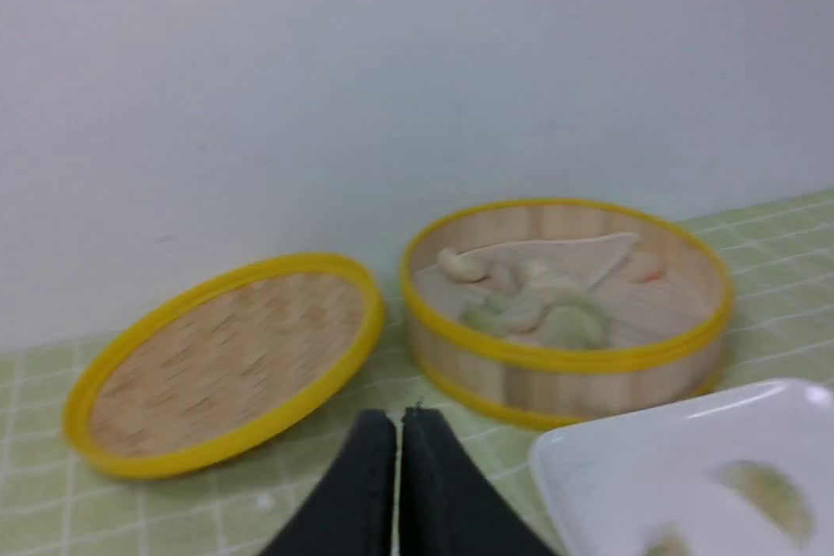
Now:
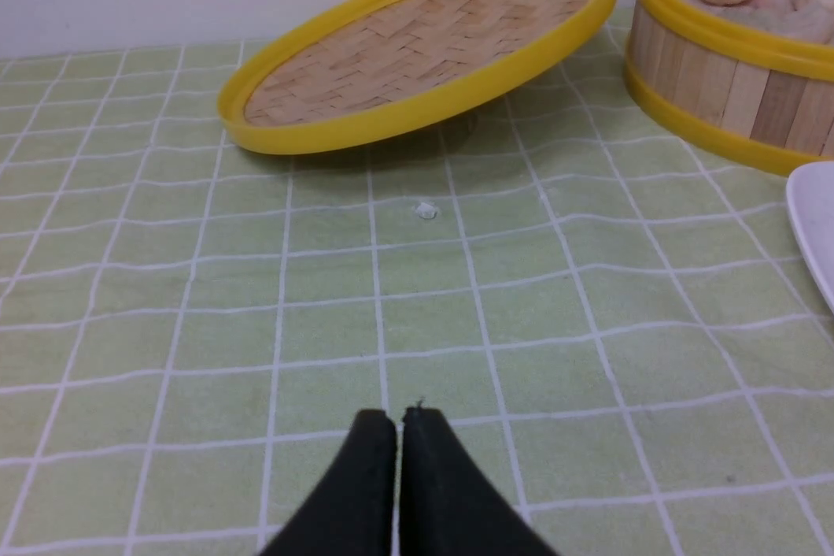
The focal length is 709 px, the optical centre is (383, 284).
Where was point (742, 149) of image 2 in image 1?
[501, 413]
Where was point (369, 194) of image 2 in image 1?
[214, 494]
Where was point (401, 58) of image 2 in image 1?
[227, 352]
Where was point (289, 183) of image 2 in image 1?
[139, 493]
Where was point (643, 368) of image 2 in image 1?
out of view
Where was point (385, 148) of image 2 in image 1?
hidden
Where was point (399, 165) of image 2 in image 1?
[236, 460]
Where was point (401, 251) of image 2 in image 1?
[246, 552]
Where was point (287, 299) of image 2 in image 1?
out of view
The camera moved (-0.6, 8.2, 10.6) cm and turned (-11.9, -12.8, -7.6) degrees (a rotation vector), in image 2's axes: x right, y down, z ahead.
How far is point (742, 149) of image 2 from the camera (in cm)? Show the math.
Match in image 1: (501, 413)
Lens distortion: small
Without the rotation = (501, 413) rotated by (11.9, 12.8, 7.6) degrees = (660, 293)
Parallax in y = 293 - 149 = 144 px
Pixels from centre = 293 - 284 = 9 px
Depth = (focal length * move down - pixels from centre * move ahead) / parallax = (709 * 8.2 - 9 * 10.6) / 144 = (5813.8 - 95.4) / 144 = 5718.4 / 144 = 39.7 cm
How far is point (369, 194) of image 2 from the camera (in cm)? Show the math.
Match in image 1: (214, 494)
Lens distortion: small
Without the rotation = (214, 494) rotated by (11.9, 12.8, 7.6) degrees = (364, 325)
Parallax in y = 325 - 194 = 131 px
Pixels from centre = 325 - 284 = 41 px
Depth = (focal length * move down - pixels from centre * move ahead) / parallax = (709 * 8.2 - 41 * 10.6) / 131 = (5813.8 - 434.6) / 131 = 5379.2 / 131 = 41.1 cm
